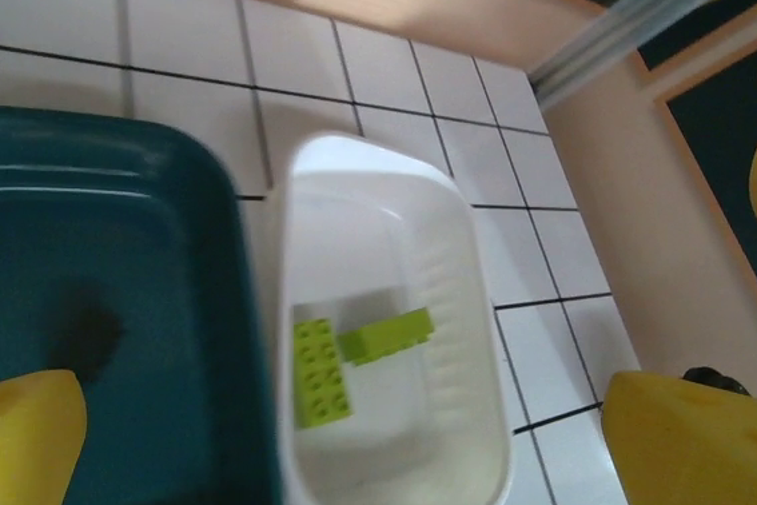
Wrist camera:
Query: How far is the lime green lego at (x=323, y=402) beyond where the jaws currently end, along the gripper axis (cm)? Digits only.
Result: 16.7
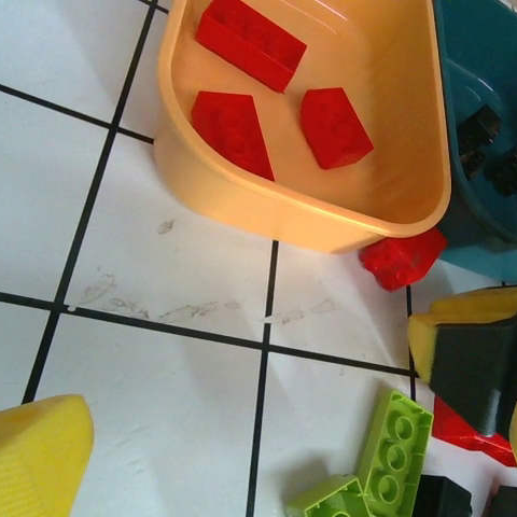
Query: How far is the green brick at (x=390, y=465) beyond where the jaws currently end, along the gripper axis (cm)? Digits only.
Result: 8.1
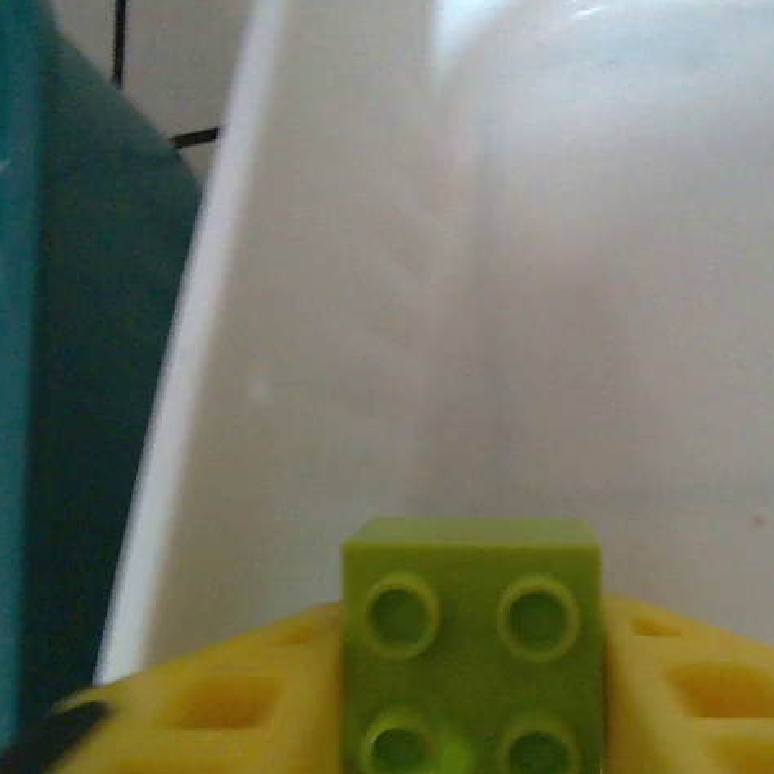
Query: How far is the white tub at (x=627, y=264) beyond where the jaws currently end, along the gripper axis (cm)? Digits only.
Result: 6.4
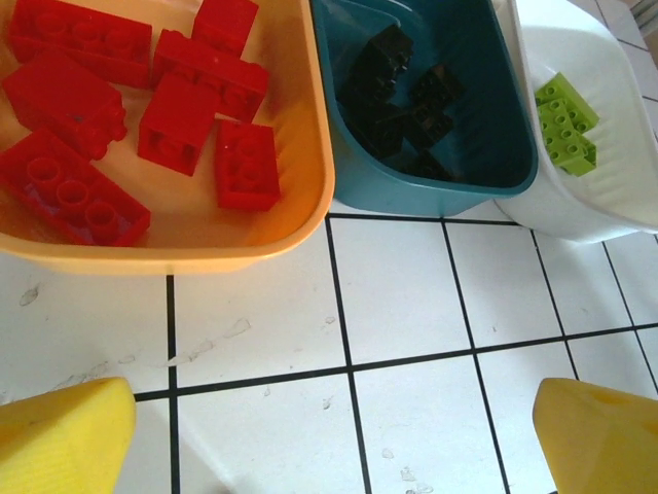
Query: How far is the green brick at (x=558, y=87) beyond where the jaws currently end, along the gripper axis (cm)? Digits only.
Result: 35.9
